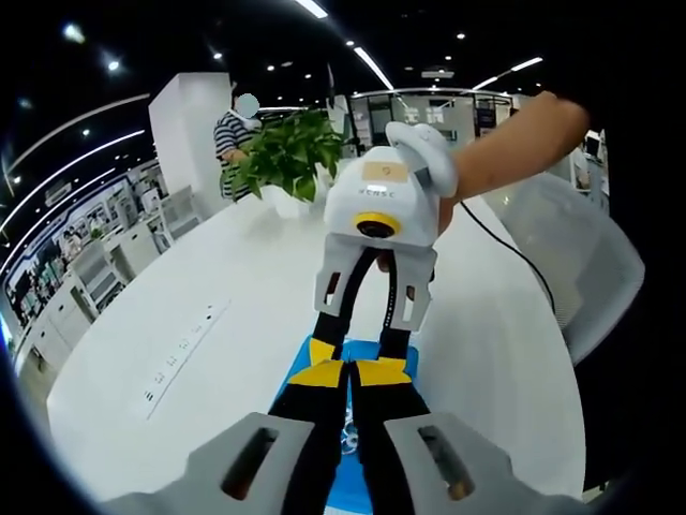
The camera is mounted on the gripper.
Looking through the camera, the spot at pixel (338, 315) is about 17 cm away.
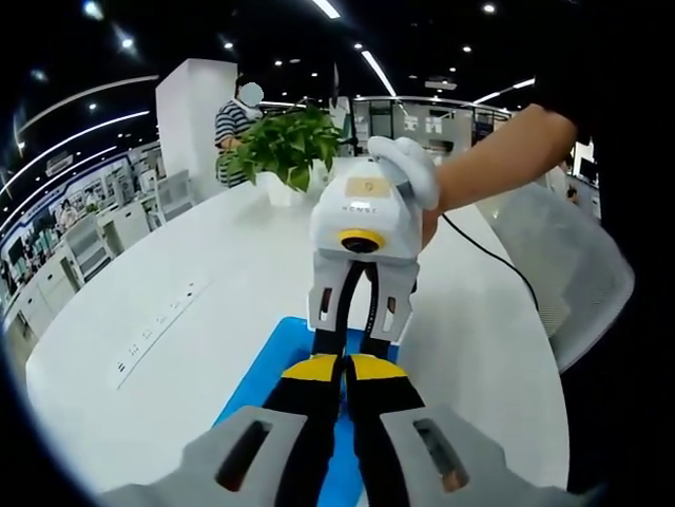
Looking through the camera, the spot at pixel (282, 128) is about 56 cm away.
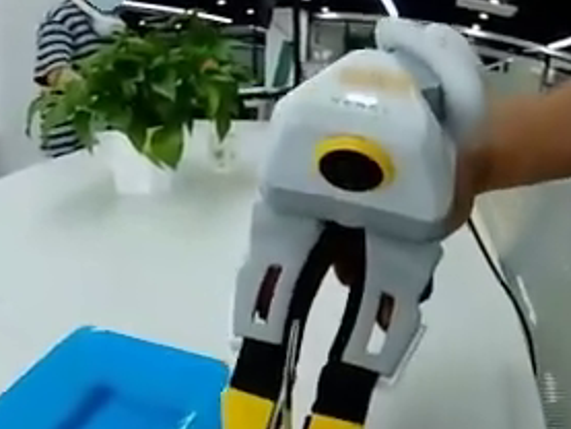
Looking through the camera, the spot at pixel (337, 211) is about 18 cm away.
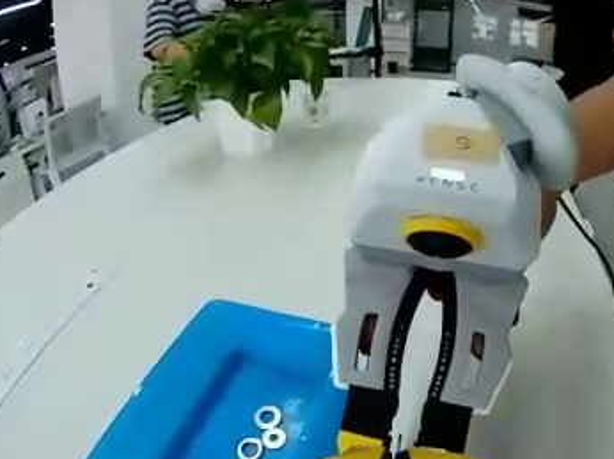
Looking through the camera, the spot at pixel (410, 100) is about 119 cm away.
